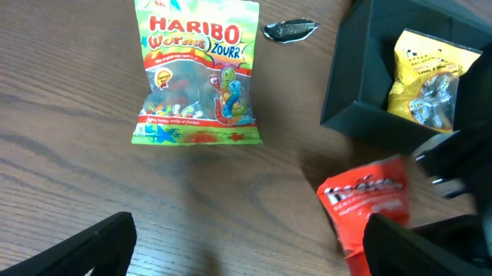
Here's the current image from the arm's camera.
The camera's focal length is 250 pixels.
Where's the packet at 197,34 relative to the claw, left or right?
Left
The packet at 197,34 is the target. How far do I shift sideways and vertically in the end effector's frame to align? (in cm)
Left by 5.8 cm / up by 5.3 cm
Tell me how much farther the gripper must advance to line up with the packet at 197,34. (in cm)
23.7 cm
